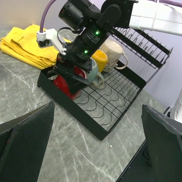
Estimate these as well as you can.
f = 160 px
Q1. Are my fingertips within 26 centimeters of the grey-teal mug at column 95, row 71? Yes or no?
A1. no

